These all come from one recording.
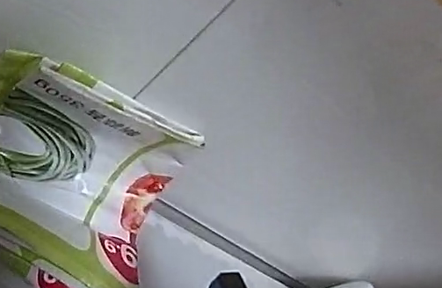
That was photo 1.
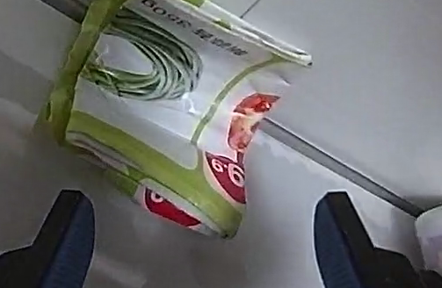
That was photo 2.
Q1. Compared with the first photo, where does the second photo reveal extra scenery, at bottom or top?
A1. bottom

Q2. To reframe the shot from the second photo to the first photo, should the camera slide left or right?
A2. right

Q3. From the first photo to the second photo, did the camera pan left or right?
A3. left

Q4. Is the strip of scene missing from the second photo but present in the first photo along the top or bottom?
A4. top

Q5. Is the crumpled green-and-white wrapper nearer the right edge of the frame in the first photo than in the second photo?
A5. no

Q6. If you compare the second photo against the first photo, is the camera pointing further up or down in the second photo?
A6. down

